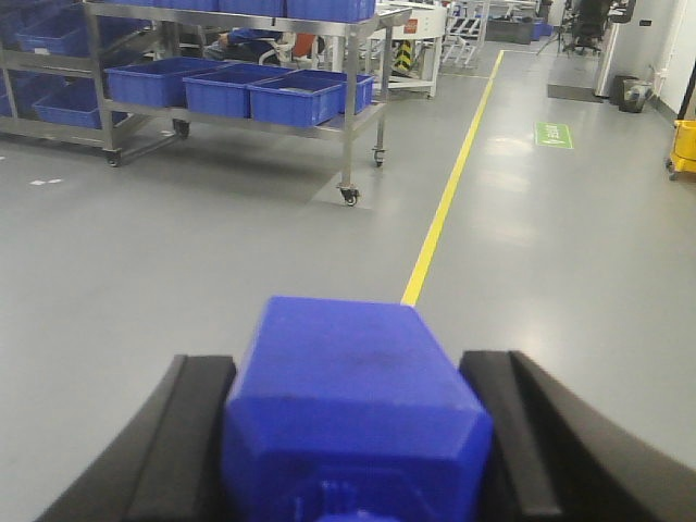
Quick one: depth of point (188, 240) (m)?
2.32 m
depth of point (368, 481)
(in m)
0.07 m
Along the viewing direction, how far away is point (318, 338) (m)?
0.10 m
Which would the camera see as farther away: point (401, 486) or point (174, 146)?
Point (174, 146)
